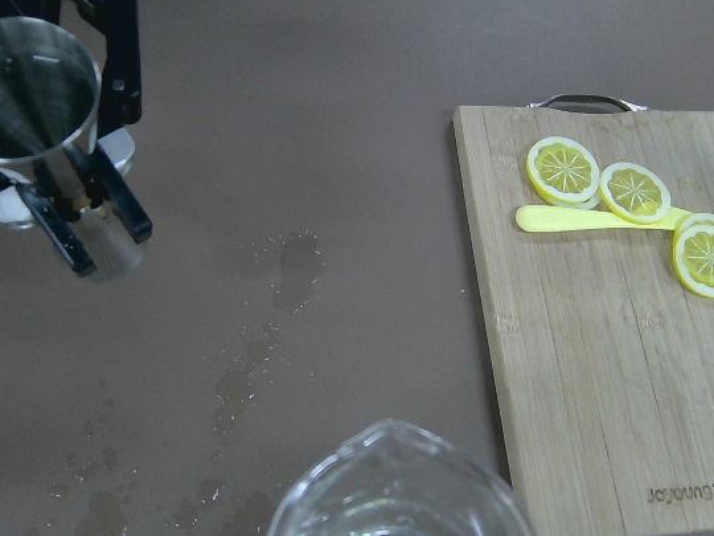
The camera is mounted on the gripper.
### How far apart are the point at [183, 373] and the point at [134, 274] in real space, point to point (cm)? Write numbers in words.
eight centimetres

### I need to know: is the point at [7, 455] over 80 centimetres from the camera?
no

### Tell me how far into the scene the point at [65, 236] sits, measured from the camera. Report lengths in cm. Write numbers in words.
twenty-two centimetres

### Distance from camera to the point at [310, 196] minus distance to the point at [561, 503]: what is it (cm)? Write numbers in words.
seven centimetres

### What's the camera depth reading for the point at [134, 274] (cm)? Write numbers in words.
forty-two centimetres

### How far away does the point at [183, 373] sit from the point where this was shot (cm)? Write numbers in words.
forty centimetres

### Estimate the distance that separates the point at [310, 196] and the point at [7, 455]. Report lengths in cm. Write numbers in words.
twenty-six centimetres

